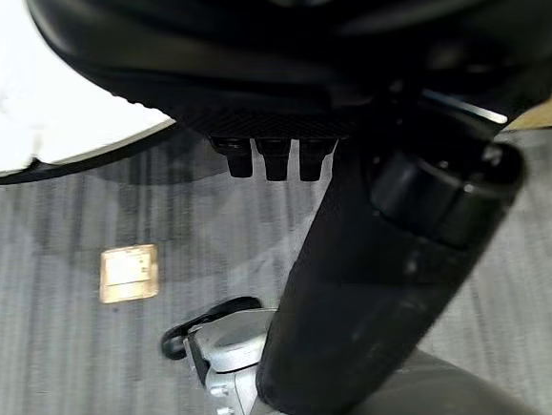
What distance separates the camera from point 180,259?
2.058ft

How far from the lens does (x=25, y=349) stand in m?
0.606

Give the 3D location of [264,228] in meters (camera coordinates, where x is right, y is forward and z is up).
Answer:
(-0.023, 0.633, -0.047)

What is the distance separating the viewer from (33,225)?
67.5 cm

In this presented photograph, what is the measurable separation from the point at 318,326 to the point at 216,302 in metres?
0.572

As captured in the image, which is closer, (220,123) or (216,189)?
(220,123)

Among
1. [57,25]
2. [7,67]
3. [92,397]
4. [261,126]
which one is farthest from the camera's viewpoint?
[92,397]

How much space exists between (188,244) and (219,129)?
59.7 cm

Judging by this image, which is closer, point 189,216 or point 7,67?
point 7,67

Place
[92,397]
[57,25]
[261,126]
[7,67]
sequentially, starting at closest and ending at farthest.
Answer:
[57,25], [261,126], [7,67], [92,397]

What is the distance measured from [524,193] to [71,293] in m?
1.008

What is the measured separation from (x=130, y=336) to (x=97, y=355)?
2.81 inches

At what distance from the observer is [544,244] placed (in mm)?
585

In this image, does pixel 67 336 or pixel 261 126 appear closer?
pixel 261 126

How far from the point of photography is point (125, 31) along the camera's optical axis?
0.047 metres

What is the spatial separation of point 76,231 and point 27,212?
0.431 ft

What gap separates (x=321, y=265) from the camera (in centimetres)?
6.3

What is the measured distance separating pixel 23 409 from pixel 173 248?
1.381 ft

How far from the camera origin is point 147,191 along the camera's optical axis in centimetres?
67.5

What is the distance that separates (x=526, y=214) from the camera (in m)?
0.606

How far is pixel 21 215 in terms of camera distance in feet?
2.248

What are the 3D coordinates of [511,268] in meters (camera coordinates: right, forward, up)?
(0.502, 0.579, -0.130)

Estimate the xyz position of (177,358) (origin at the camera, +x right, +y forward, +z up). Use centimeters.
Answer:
(-19.3, 57.7, -29.9)
